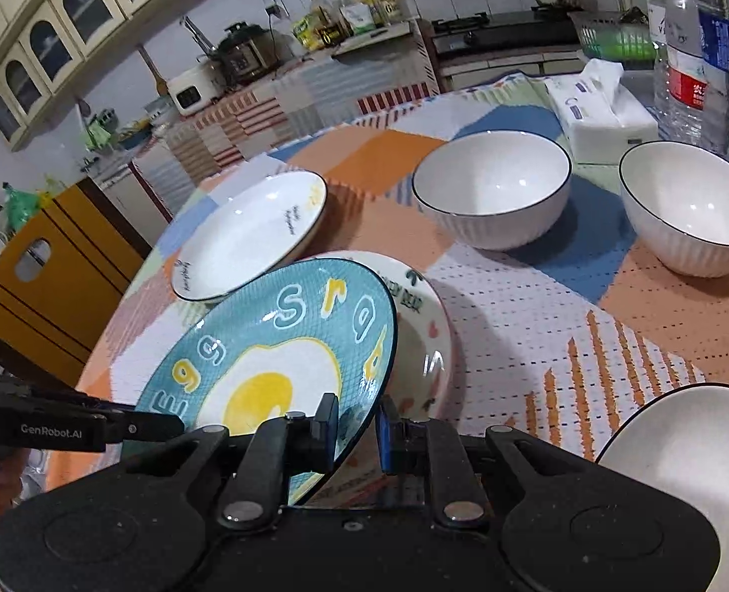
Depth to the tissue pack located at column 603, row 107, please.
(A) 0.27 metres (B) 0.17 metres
A
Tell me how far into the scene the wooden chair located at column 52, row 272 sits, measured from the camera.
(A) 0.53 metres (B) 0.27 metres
A
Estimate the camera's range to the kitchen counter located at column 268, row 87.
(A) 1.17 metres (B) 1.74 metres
A
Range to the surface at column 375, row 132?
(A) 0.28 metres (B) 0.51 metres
B
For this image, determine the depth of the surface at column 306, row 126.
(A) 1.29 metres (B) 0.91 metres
A
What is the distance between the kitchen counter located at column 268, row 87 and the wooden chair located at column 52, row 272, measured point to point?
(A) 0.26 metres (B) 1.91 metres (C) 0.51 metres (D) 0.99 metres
D
